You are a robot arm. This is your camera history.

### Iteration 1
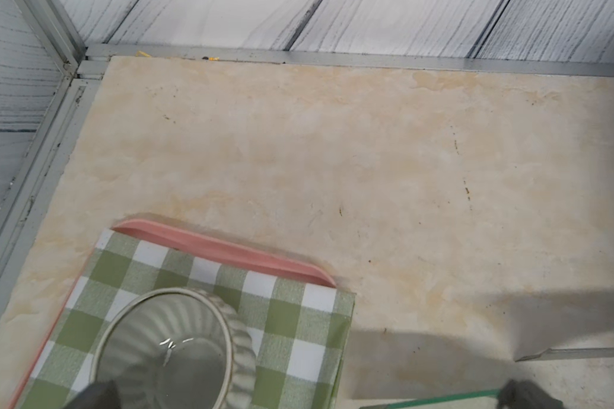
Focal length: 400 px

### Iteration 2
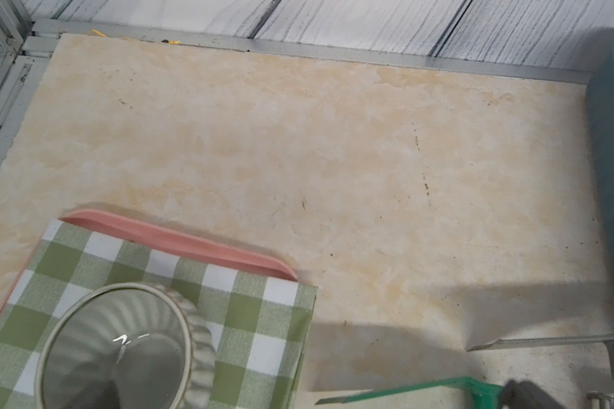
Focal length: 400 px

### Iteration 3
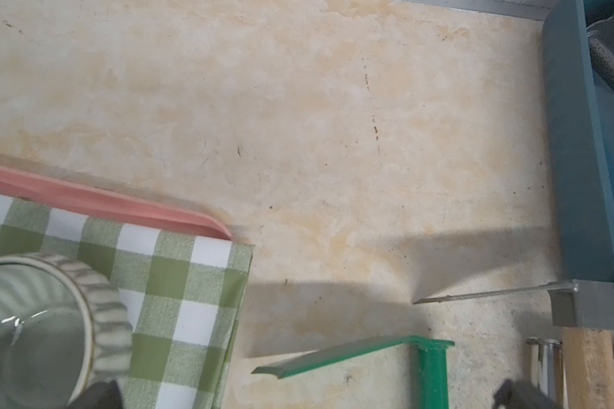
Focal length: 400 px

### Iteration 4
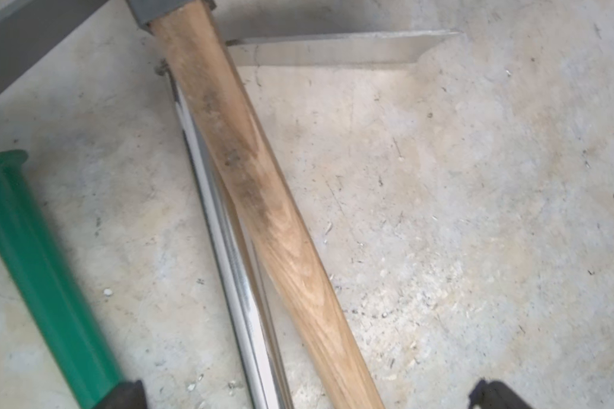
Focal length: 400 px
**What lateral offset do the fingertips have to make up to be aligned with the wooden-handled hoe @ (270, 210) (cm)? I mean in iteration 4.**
1.1 cm to the left

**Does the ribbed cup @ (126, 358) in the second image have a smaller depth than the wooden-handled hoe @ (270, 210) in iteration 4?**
no

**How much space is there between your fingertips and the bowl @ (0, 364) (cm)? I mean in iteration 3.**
23.2 cm

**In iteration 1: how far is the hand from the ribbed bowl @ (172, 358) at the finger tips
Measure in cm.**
24.5 cm

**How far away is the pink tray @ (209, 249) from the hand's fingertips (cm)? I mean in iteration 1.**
26.6 cm

